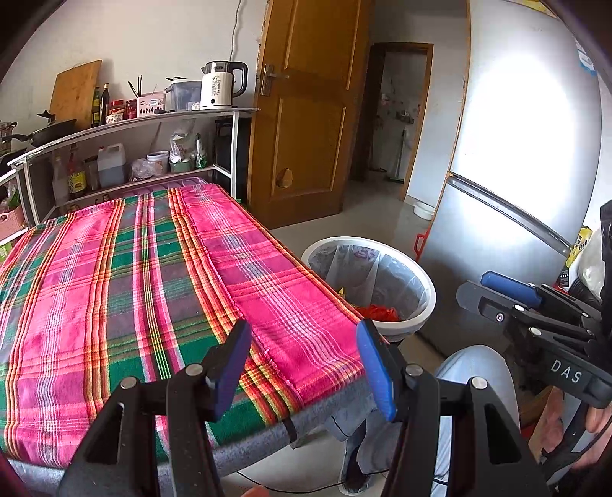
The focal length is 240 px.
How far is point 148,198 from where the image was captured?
1.463ft

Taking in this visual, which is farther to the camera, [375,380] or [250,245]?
[250,245]

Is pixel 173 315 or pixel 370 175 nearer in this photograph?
pixel 173 315

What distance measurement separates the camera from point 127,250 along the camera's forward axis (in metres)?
0.28

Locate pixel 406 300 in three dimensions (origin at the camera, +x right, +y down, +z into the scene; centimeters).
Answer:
(20.8, 7.5, 43.5)

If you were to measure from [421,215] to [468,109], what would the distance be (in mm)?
1818

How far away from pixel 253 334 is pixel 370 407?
173 mm

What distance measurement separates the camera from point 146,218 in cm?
37.1

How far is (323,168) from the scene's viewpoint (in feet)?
4.80

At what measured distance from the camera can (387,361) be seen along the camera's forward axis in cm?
8.2

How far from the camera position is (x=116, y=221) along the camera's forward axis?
0.35 m

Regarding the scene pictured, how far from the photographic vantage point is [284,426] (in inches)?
5.60

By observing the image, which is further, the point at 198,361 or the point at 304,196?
the point at 304,196

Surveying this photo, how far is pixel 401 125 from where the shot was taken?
304.0cm

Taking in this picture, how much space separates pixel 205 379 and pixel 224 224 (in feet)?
1.12

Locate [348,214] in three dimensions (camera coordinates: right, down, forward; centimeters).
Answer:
(37.0, -38.9, 185.3)

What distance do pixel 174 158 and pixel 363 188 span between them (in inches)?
84.56

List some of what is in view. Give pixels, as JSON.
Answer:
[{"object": "silver fridge", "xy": [513, 184]}]
